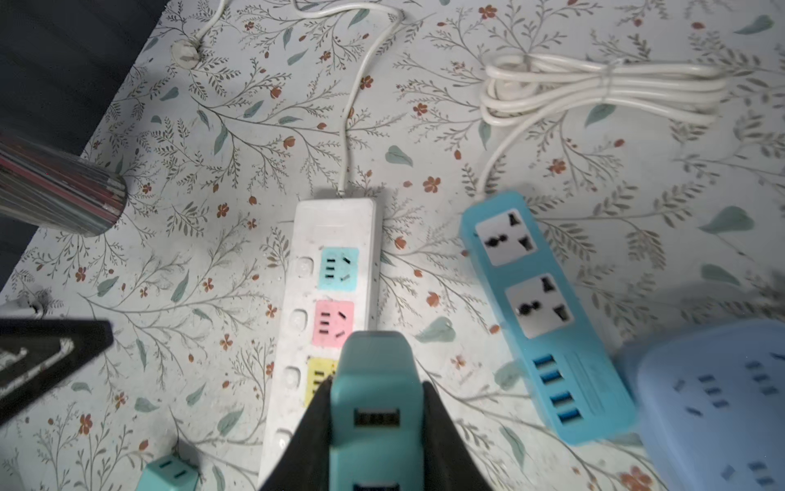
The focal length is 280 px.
Hey, how wide's the blue socket block @ (339, 258)? (Unit: cm) Leave out the unit. 3
Could you figure out which of the blue socket block @ (339, 258) and the teal plug @ (377, 389) is farther away? blue socket block
Which is further off, the blue power strip @ (584, 404) or the white power strip @ (331, 292)? white power strip
